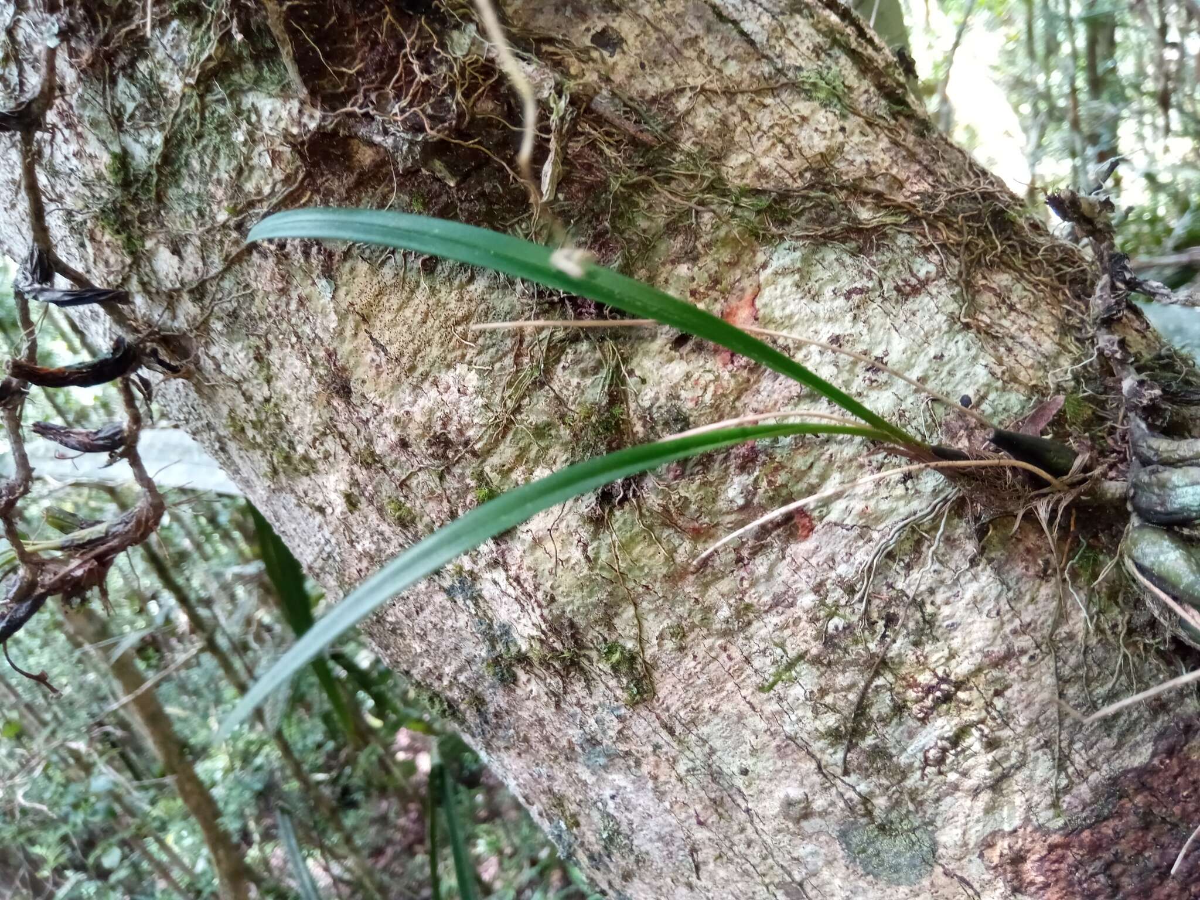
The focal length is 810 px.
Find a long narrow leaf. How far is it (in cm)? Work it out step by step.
Location: (491, 528)
Edge pixels: (217, 735), (880, 432)
Size in pixels = √((880 − 217)² + (735 − 432)²) = 729 px
Actual size ≈ 17.0 cm
Distance from the camera = focal length × actual size ÷ size in pixels = 810 × 17.0 ÷ 729 = 18.9 cm
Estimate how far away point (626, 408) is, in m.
0.280
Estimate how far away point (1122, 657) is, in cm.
25.8
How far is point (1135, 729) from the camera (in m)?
0.256
